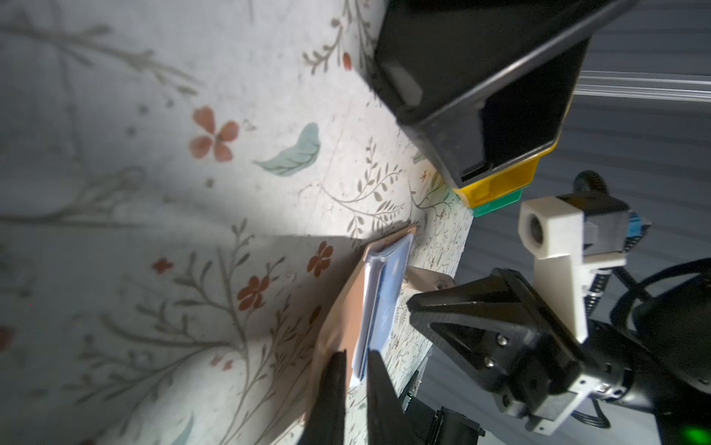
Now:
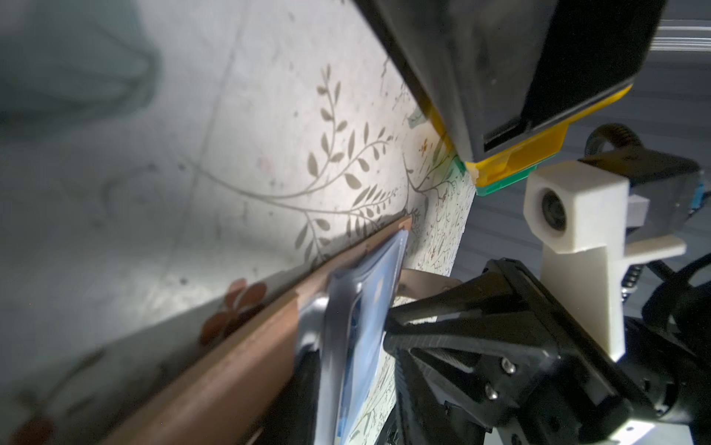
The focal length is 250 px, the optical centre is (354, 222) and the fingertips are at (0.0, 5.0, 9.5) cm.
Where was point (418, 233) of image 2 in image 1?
[419, 241]
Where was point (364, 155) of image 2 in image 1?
[385, 181]
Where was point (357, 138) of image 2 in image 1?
[382, 171]
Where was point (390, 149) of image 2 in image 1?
[400, 177]
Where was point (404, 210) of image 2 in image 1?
[409, 220]
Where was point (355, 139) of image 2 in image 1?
[381, 172]
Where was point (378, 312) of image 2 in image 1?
[394, 282]
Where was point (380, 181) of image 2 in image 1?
[393, 197]
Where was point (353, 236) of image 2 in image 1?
[375, 232]
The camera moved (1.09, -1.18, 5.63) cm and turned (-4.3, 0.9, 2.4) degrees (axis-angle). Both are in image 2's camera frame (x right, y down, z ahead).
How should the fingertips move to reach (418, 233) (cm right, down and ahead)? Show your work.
Same point in image 1: (419, 241)
Lens distortion: small, but non-square pixels can throw off triangulation
Depth by eye ~ 20.2 cm
Right of the camera = (x - centre x) * depth / focal length = (418 - 354) * 20.2 / 250 = 5.2 cm
Down from the camera = (y - centre y) * depth / focal length = (233 - 222) * 20.2 / 250 = 0.9 cm
Offset = (right, down, depth) - fingertips = (5.2, 0.9, 20.2) - (0.0, 5.0, 9.5) = (5.2, -4.1, 10.7) cm
Between the fingers? no
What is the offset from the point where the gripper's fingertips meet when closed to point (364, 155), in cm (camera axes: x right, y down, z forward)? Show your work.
Same point in image 1: (385, 181)
Lens distortion: small
Corrected for the turn = (385, 181) rotated by (4.3, -0.9, -2.4) degrees = (379, 160)
Disparity in x = 379 - 364 = 15 px
Pixels from centre = 379 - 354 = 25 px
Depth = (focal length * move right - pixels from centre * move ahead) / disparity = (250 * 1.09 - 25 * 5.63) / 15 = (272.5 - 140.75) / 15 = 131.75 / 15 = 8.8 cm
Right of the camera = (x - centre x) * depth / focal length = (364 - 354) * 8.8 / 250 = 0.4 cm
Down from the camera = (y - centre y) * depth / focal length = (155 - 222) * 8.8 / 250 = -2.4 cm
Offset = (right, down, depth) - fingertips = (0.4, -2.4, 8.8) - (0.0, 5.0, 9.5) = (0.4, -7.4, -0.7) cm
Between the fingers? no
